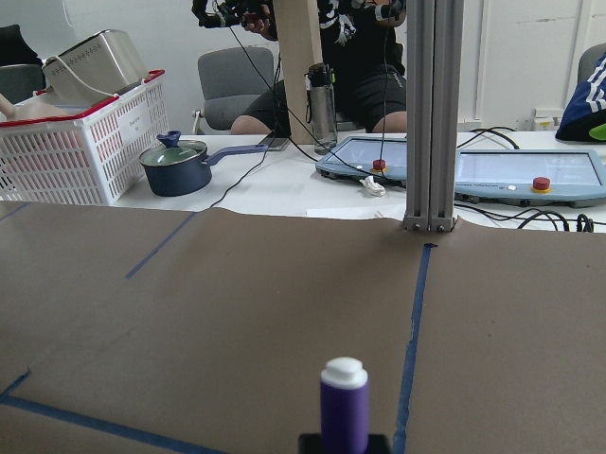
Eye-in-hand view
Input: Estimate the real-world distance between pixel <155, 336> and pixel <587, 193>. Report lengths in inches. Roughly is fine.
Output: Close to 31 inches.
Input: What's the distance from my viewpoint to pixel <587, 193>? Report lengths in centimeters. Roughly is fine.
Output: That's 80 centimeters.
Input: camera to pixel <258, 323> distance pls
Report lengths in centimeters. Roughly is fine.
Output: Its depth is about 51 centimeters.
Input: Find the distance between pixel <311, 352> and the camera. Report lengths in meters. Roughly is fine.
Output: Looks like 0.46 meters.
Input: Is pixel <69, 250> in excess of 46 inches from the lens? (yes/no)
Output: no
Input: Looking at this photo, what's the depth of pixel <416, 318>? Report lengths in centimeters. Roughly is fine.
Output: It's roughly 48 centimeters from the lens.
